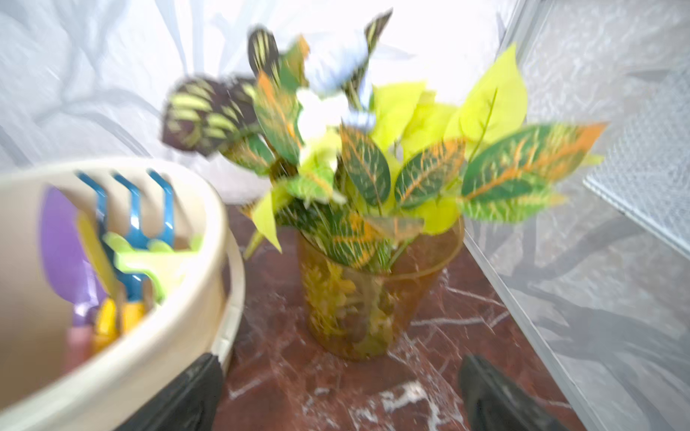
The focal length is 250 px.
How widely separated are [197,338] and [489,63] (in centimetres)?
55.9

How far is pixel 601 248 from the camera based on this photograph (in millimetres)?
325

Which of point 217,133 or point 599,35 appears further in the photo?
point 599,35

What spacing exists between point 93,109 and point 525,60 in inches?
27.31

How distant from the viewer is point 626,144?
0.199 m

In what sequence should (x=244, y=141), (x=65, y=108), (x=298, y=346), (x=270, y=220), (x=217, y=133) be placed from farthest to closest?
(x=65, y=108) → (x=298, y=346) → (x=244, y=141) → (x=217, y=133) → (x=270, y=220)

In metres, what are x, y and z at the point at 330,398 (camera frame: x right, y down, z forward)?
(-0.016, 0.184, 0.269)

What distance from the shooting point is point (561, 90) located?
1.208 ft

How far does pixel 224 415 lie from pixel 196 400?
22.9 cm

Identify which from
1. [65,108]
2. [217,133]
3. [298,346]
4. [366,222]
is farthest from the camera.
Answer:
[65,108]

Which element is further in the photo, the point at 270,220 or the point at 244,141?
the point at 244,141

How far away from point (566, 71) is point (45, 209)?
2.006ft

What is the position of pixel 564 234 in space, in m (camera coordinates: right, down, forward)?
(0.313, 0.026, 0.369)

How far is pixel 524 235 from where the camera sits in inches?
16.99

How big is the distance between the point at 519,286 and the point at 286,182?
1.521 ft

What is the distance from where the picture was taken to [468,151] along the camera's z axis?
0.773 ft

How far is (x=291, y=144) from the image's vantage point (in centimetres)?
17.8

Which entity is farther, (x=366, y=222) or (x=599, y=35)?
(x=599, y=35)

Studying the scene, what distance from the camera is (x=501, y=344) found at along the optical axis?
0.334 metres

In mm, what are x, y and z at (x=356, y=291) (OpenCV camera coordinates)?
(9, 59, 208)

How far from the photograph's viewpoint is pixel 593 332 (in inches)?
13.12

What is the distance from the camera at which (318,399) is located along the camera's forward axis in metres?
0.267

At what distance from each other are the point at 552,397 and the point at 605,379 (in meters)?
0.090
